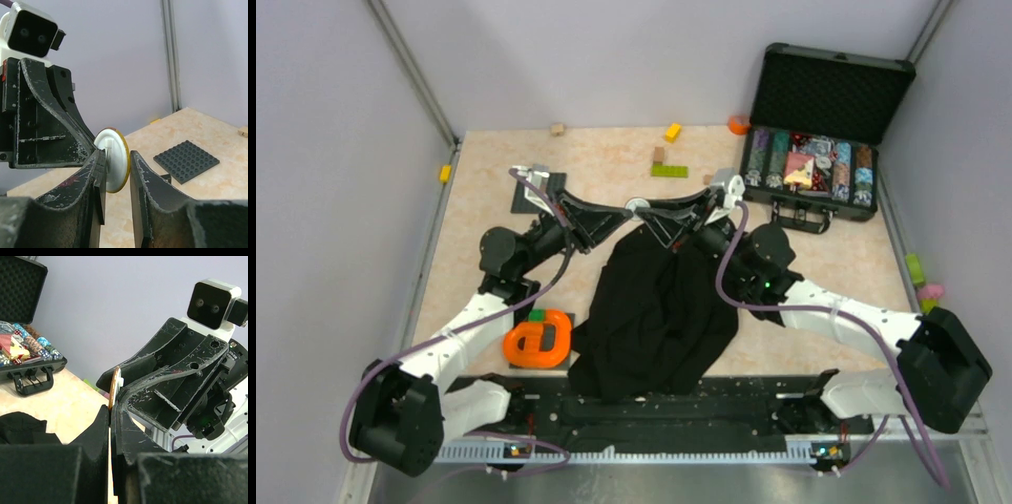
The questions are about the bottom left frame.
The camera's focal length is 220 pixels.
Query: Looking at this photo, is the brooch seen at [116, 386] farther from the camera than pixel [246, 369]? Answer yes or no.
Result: no
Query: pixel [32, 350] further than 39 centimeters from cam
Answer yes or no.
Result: yes
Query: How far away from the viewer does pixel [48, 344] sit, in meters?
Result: around 0.746 meters
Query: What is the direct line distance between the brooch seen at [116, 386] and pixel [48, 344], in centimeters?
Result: around 65.1 centimeters
